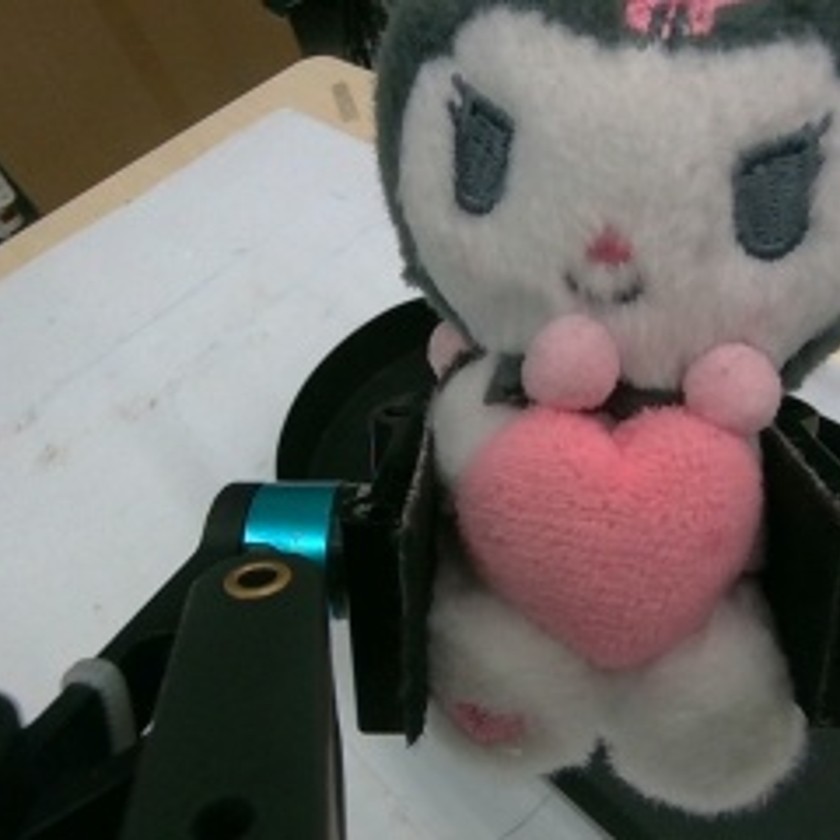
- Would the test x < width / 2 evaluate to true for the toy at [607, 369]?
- No
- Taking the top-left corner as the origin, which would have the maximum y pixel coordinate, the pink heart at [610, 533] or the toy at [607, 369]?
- The pink heart
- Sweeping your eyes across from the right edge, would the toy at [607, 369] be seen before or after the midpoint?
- Before
